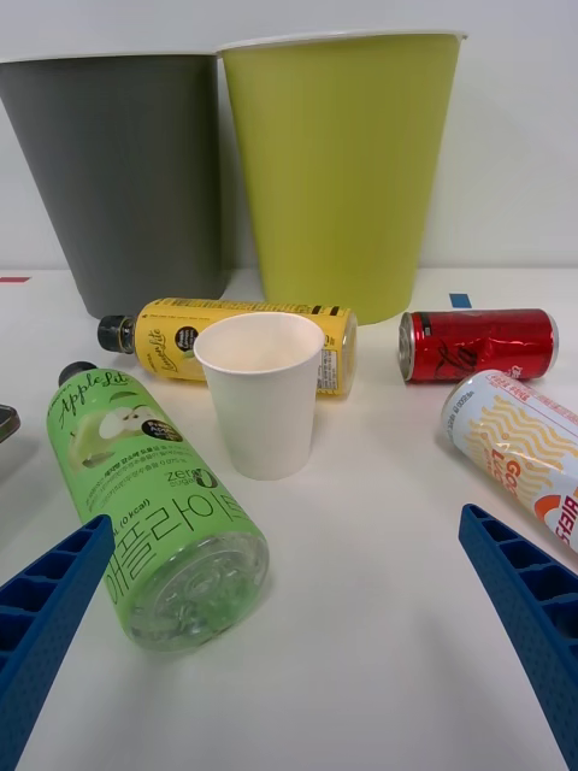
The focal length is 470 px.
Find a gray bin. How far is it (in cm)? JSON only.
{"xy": [121, 180], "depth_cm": 40.1}
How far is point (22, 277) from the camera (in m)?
0.623
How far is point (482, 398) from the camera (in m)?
0.262
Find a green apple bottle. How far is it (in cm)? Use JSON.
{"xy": [152, 505], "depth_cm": 18.6}
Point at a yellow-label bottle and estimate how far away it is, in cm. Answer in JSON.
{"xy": [180, 339], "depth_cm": 34.7}
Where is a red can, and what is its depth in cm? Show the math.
Position in the image: (479, 343)
Edges: (399, 346), (556, 346)
Size in pixels = 556 - 399 = 157 px
Real size ~ 11.0 cm
Depth = focal length * real size / size in pixels = 470 * 11.0 / 157 = 32.9 cm
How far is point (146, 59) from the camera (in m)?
0.352
